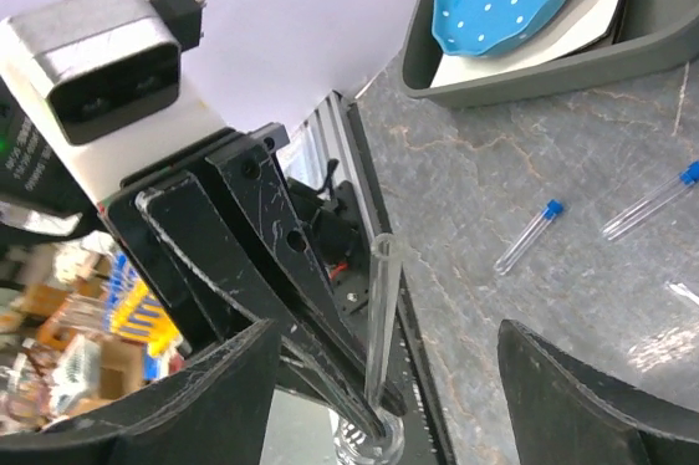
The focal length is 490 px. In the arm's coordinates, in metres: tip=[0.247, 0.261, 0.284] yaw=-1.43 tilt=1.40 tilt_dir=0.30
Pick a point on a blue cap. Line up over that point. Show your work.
Blue cap: pixel (698, 170)
Going straight down, the gripper lands at: (661, 426)
Error right in the image ≈ 0.071 m
Error up in the image ≈ 0.172 m
Image right, in the arm's axes = (cos(yaw), sin(yaw)) = (cos(-1.43), sin(-1.43)) = (0.140, -0.990)
Image up, in the arm's axes = (-sin(yaw), cos(yaw)) = (0.990, 0.140)
Move = error right × image right + error up × image up = 0.071 × (0.140, -0.990) + 0.172 × (0.990, 0.140) = (0.180, -0.046) m
Target = tip + move = (0.247, 0.261) + (0.180, -0.046) = (0.427, 0.215) m
Distance to move = √(0.180² + (-0.046)²) = 0.186 m
Lined up before the move (within 0.02 m)? 0.186 ≥ 0.02, so no
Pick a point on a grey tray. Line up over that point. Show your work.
Grey tray: pixel (678, 3)
Going straight down, the gripper lands at: (661, 426)
Error right in the image ≈ 0.099 m
Error up in the image ≈ 0.340 m
Image right, in the arm's axes = (cos(yaw), sin(yaw)) = (cos(-1.43), sin(-1.43)) = (0.140, -0.990)
Image up, in the arm's axes = (-sin(yaw), cos(yaw)) = (0.990, 0.140)
Move = error right × image right + error up × image up = 0.099 × (0.140, -0.990) + 0.340 × (0.990, 0.140) = (0.350, -0.050) m
Target = tip + move = (0.247, 0.261) + (0.350, -0.050) = (0.597, 0.211) m
Distance to move = √(0.350² + (-0.050)²) = 0.354 m
Lined up before the move (within 0.02 m)? 0.354 ≥ 0.02, so no
